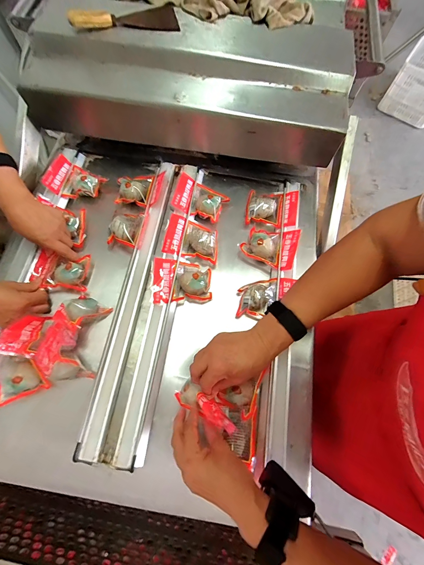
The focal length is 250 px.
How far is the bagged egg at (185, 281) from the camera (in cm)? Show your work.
Endpoints: (151, 281), (210, 281)
Physical size ≈ 12.0 cm
Size in the image = 210 − 151 = 59 px
Distance = focal length × physical size / size in the image = 250 × 12.0 / 59 = 50.8 cm
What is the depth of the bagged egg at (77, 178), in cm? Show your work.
Endpoints: (48, 168), (98, 196)
Physical size ≈ 13.2 cm
Size in the image = √((98 − 48)² + (196 − 168)²) = 57 px
Distance = focal length × physical size / size in the image = 250 × 13.2 / 57 = 57.9 cm
